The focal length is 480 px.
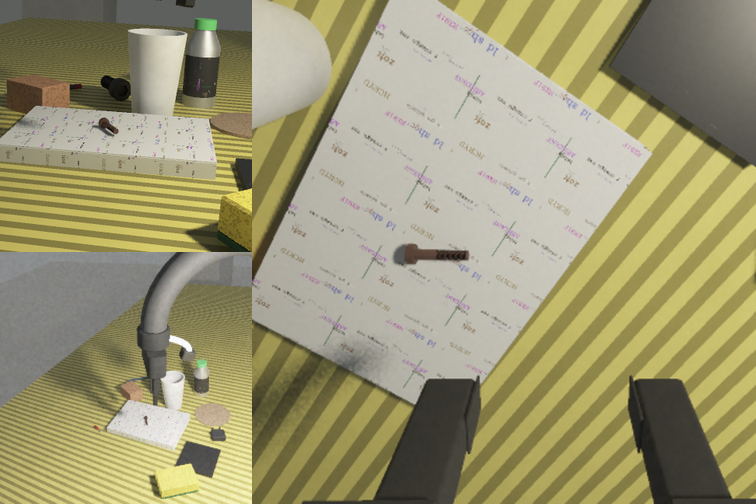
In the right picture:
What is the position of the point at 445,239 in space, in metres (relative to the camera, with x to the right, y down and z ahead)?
(-0.031, -0.007, 0.264)

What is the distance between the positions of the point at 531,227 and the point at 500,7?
0.11 meters

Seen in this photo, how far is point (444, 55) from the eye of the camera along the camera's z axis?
227mm

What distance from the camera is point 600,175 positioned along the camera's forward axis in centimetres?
23.8

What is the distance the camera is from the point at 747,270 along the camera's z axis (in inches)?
10.35

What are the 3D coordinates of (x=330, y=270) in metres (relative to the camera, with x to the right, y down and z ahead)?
(-0.095, 0.010, 0.281)

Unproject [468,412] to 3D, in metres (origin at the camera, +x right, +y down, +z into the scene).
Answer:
(-0.008, 0.037, 0.112)

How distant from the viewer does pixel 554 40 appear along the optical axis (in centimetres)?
23.2

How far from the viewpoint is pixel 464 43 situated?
0.22 m

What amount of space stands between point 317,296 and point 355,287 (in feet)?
0.08

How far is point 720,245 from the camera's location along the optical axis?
26.0cm

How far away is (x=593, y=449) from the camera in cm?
32.9

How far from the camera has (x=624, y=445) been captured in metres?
0.32

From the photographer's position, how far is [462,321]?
0.28 m
